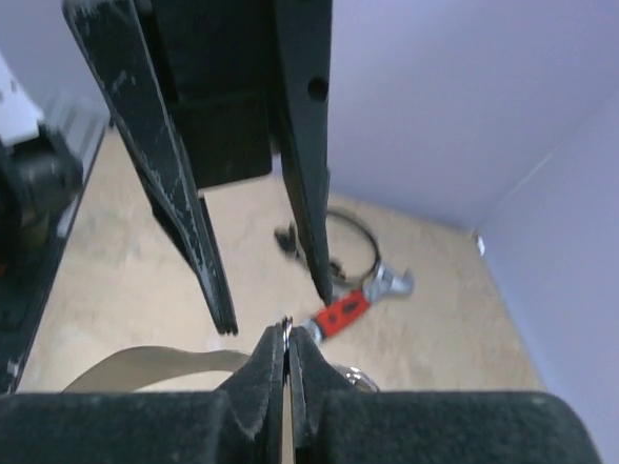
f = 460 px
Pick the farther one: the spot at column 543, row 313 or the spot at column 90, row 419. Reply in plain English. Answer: The spot at column 543, row 313 is further away.
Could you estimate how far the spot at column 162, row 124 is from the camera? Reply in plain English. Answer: Looks like 6.2 inches.
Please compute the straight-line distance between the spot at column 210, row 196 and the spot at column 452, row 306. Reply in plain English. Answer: The distance is about 16.9 inches.
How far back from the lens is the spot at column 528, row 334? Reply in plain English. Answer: It's 31.0 inches away.
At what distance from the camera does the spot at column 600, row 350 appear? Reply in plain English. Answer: I'd say 27.0 inches.
